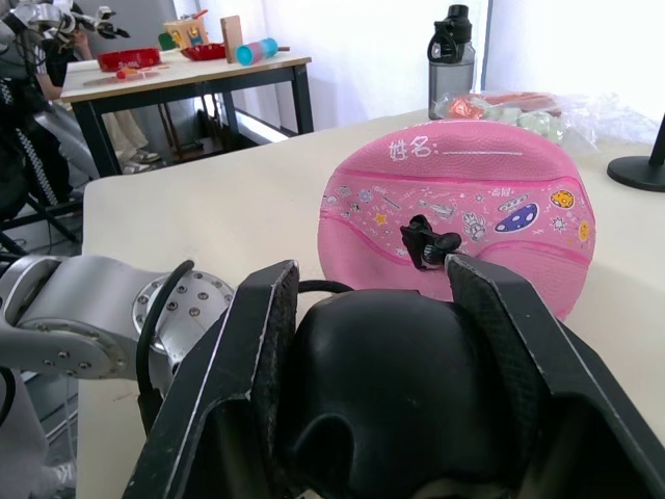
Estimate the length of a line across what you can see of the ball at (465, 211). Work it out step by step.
True size: about 16.2 cm
Edge pixels: (325, 190), (595, 231)
Size in the image = sqrt((595 - 325)^2 + (231 - 190)^2) = 273 px
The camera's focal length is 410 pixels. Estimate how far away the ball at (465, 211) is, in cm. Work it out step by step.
Distance = focal length * true size / size in the image = 410 * 16.2 / 273 = 24.3 cm
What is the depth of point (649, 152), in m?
0.572
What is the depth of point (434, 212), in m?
0.263
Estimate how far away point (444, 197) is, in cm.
26.7
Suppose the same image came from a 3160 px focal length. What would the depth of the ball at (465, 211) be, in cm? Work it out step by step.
Distance = focal length * true size / size in the image = 3160 * 16.2 / 273 = 187.5 cm
